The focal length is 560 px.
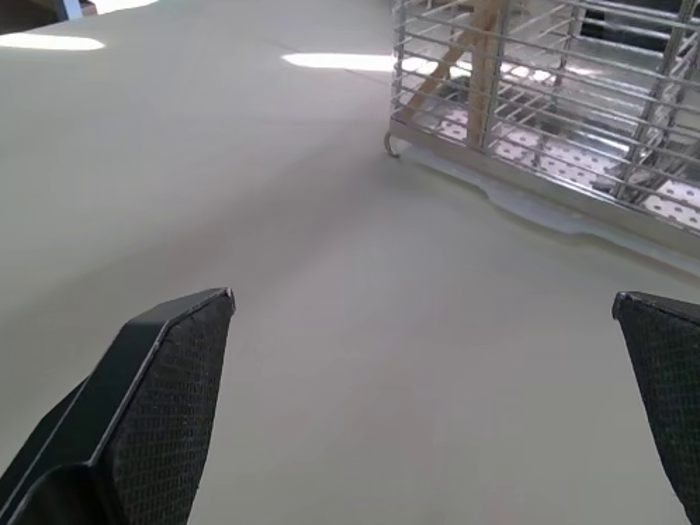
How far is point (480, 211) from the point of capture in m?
0.310

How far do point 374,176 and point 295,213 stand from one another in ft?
0.198

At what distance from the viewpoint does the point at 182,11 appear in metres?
0.587

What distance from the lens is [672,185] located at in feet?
0.991

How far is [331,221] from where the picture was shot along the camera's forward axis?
300 mm

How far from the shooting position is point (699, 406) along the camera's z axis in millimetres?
78

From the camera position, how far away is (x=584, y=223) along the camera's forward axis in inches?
11.44

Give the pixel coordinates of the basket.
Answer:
(596, 85)

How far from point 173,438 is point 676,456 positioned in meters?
0.074

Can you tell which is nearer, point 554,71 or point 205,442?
point 205,442

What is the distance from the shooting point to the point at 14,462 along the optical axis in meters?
0.056

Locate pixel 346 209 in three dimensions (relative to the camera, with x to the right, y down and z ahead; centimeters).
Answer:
(-0.2, -3.0, 31.1)

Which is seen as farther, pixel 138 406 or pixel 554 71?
pixel 554 71

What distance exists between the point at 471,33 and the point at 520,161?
79 millimetres

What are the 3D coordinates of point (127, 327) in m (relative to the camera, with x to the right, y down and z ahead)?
(-0.031, 0.009, 0.076)

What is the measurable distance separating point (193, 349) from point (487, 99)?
259mm

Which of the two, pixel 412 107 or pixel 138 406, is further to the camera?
pixel 412 107

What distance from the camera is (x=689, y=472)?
80 mm
